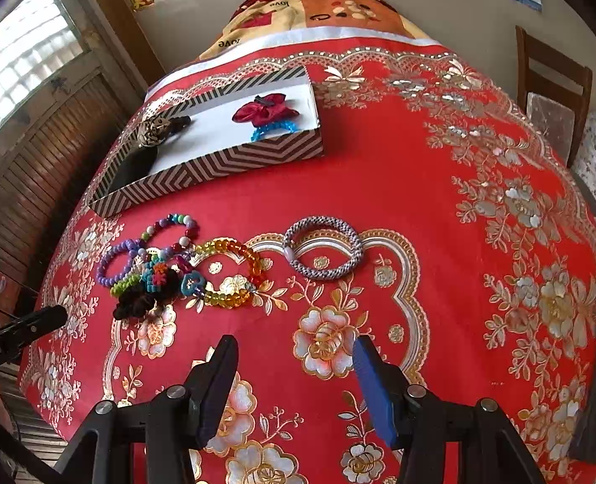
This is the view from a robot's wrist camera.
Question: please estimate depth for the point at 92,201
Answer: 0.284 meters

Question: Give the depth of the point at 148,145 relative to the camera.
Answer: 0.317 meters

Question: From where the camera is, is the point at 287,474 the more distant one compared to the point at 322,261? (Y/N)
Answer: N

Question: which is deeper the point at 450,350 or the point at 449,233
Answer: The point at 449,233

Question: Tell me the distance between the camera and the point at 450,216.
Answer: 0.190 meters

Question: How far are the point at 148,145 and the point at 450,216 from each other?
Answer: 0.389 meters

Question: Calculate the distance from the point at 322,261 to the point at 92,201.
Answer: 0.337 meters

